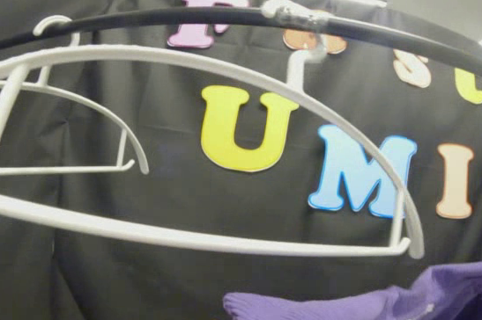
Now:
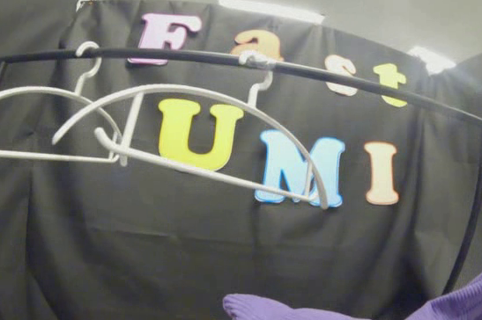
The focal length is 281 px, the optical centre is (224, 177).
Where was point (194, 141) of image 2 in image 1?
[241, 134]
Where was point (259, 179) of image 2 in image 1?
[315, 182]
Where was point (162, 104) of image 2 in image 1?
[206, 91]
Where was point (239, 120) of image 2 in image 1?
[293, 111]
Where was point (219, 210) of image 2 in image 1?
[267, 215]
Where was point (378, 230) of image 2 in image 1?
[444, 247]
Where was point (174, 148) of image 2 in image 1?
[218, 141]
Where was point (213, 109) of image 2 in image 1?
[264, 98]
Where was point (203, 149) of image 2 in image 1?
[252, 143]
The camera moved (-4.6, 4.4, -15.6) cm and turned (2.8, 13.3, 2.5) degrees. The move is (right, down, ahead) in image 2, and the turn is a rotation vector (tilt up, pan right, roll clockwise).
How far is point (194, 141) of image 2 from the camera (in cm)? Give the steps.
Same point in image 1: (241, 134)
Lens distortion: too large to triangulate
Estimated depth ≈ 110.4 cm
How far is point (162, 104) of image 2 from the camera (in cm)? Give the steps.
Same point in image 1: (206, 91)
Lens distortion: too large to triangulate
Estimated depth ≈ 109.3 cm
